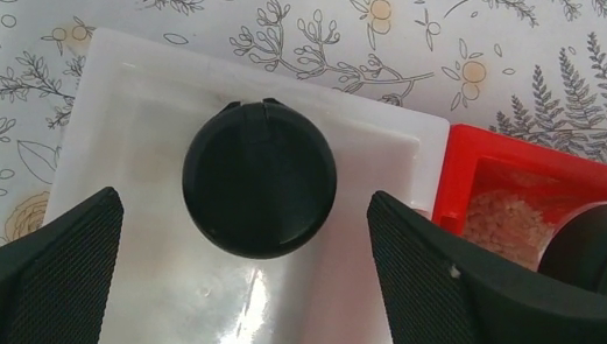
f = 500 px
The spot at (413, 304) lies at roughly 12 cm from the camera.
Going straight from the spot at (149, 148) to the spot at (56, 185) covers 8 cm.
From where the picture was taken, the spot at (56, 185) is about 15 cm away.
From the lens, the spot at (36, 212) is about 21 cm away.
